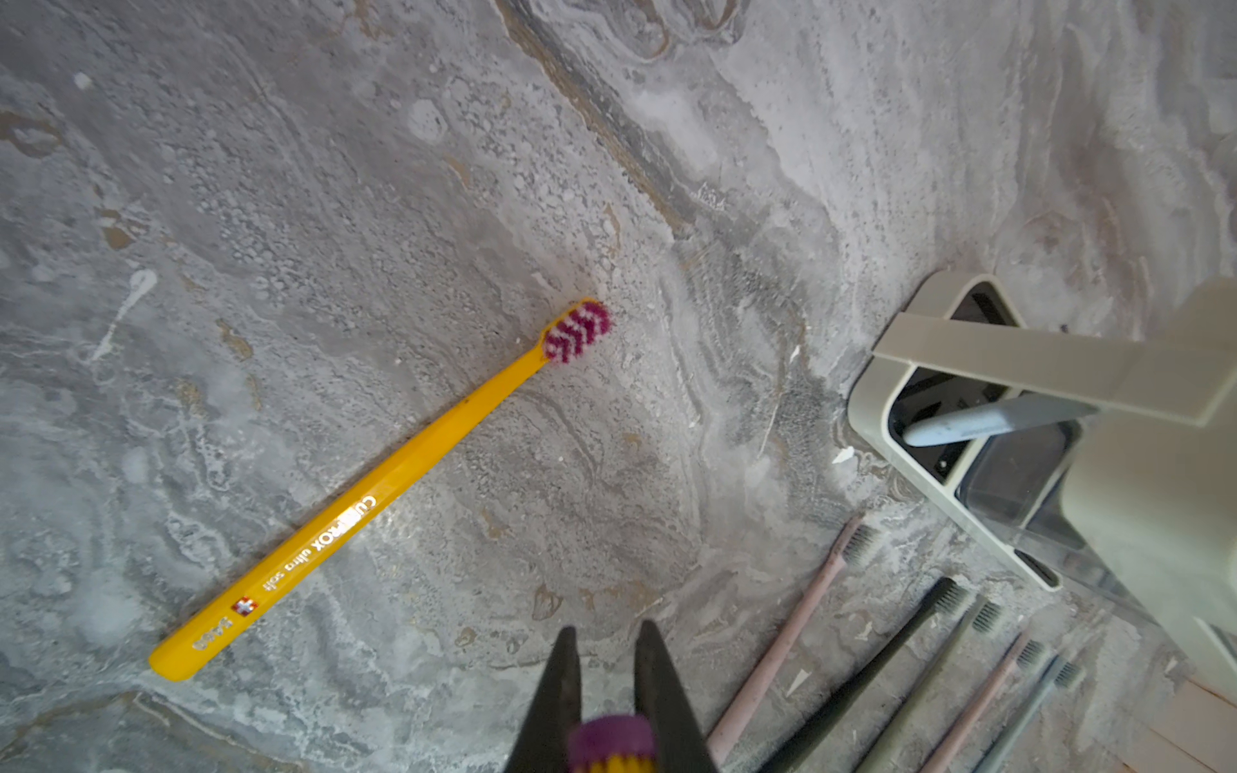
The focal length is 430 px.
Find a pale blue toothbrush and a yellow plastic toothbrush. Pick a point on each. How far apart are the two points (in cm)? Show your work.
Pale blue toothbrush: pixel (991, 422), depth ≈ 16.7 cm
Yellow plastic toothbrush: pixel (361, 496), depth ≈ 14.0 cm
Difference across the image ≈ 22.9 cm
Depth difference = 16.7 - 14.0 = 2.7 cm
Total distance = √(difference across the image² + depth difference²) = √(22.9² + 2.7²) = 23.1 cm
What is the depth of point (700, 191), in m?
0.15
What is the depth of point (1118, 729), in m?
0.43
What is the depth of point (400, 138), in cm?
12.4
